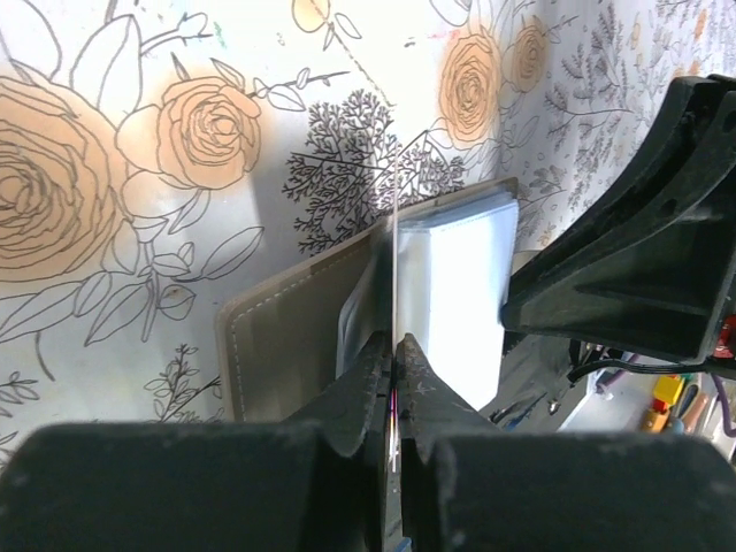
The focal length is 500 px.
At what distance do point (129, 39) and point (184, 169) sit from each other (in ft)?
0.092

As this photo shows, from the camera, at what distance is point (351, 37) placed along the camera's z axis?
0.140m

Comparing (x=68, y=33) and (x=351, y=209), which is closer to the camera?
(x=68, y=33)

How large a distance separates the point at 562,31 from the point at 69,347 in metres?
0.226

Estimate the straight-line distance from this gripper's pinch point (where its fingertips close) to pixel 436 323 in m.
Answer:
0.044

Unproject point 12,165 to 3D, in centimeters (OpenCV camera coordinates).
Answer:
(-6.6, -2.1, 9.5)

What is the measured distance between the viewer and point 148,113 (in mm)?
109

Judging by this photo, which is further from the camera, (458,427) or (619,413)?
(619,413)

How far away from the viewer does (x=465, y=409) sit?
0.286ft

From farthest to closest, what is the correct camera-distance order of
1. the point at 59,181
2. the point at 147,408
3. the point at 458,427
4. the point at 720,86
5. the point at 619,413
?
the point at 619,413
the point at 720,86
the point at 147,408
the point at 59,181
the point at 458,427

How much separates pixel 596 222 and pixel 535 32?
8.4 centimetres

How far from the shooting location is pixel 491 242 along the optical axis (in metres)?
0.195

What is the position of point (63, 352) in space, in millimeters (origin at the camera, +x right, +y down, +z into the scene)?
(-66, 17, 111)

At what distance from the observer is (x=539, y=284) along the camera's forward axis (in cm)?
20.2

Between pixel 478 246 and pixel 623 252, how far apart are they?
0.182 ft

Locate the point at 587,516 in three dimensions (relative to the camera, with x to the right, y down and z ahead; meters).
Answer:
(0.014, 0.015, 0.029)

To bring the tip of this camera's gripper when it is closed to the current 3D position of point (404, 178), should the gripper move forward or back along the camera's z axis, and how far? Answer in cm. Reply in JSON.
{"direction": "forward", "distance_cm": 2.3}

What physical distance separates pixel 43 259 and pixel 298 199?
6.3 centimetres

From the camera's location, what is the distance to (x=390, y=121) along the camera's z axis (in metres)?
0.160

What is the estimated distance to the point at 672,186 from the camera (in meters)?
0.172

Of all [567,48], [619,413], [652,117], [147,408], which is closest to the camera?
[147,408]

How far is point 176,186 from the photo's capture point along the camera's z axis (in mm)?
118

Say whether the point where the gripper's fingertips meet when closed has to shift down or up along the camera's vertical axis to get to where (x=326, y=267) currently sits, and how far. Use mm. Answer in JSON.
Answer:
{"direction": "up", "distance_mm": 23}

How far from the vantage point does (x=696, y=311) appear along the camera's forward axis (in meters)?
0.179

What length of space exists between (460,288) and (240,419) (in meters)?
0.093

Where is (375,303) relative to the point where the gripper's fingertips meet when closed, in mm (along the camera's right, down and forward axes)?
(-4, -11, 31)

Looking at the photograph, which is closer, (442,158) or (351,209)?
(351,209)
